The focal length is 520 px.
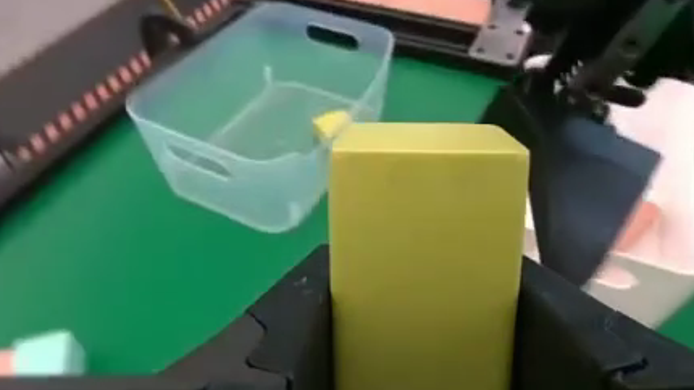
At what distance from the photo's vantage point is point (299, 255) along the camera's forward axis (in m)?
0.38

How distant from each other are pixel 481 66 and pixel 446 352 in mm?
476

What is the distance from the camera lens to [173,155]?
1.241 feet

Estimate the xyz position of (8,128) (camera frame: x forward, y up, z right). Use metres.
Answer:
(1.801, 0.229, -1.153)

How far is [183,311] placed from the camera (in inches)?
13.93

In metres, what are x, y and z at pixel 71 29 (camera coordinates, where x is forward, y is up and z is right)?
(2.260, 0.713, -1.184)

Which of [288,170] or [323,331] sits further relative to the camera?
[288,170]

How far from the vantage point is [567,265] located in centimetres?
13.9

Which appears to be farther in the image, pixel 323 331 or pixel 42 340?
pixel 42 340

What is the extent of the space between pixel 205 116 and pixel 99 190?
0.350 feet

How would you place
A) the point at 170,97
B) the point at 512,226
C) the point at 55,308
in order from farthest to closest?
1. the point at 170,97
2. the point at 55,308
3. the point at 512,226

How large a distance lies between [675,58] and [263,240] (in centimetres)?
29.4

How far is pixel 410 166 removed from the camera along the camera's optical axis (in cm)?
7.6

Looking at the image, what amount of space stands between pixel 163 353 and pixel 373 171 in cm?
30.1

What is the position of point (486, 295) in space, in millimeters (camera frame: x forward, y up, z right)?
(81, -16, 22)

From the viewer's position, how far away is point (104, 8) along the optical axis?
2.40 meters

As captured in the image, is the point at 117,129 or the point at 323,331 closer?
the point at 323,331

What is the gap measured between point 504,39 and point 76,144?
1.378ft

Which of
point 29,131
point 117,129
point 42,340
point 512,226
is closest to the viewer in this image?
point 512,226

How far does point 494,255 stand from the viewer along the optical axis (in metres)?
0.08

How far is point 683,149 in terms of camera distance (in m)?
0.36

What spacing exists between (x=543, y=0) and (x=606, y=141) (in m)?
0.05

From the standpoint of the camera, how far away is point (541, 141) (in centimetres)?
16.7
